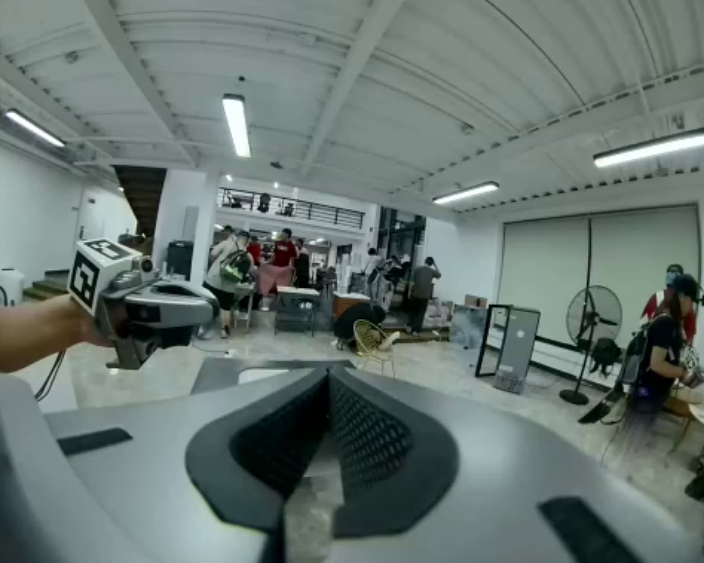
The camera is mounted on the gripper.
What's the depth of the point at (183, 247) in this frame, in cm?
It's 331.1 centimeters away.

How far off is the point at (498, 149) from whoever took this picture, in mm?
Maybe 2095 millimeters.

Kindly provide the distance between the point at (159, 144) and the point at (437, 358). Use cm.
approx 560.4 centimeters

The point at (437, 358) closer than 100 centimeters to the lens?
No.

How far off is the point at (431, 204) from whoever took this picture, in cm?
I'd say 473.8 centimeters.

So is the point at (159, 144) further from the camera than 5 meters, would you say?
No.

